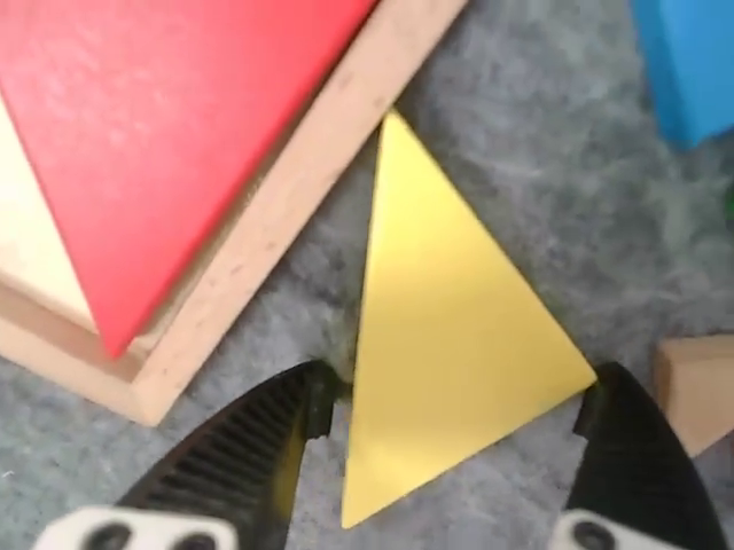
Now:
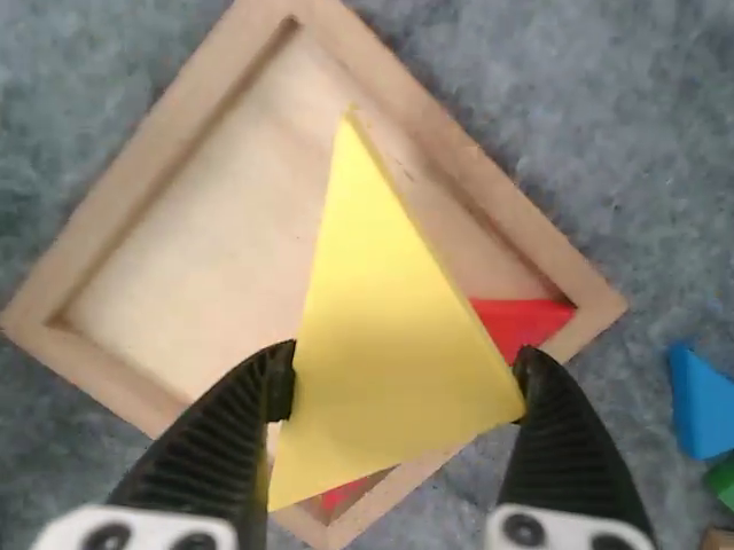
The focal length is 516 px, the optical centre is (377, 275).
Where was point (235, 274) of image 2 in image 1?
out of view
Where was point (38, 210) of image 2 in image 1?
out of view
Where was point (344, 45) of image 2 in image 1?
out of view
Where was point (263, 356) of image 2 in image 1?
on the gripper
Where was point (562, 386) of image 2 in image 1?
on the gripper
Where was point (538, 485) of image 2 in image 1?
on the gripper
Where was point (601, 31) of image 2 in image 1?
out of view
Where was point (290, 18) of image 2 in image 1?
out of view
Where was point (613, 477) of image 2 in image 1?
on the gripper
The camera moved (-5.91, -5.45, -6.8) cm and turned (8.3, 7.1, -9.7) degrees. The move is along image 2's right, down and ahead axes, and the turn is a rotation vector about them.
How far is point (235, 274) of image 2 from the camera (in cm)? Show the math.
Same point in image 1: out of view, so can't triangulate
Estimated depth ≈ 14.1 cm
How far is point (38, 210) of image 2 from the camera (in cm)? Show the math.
Same point in image 1: out of view, so can't triangulate
Estimated depth ≈ 13.7 cm
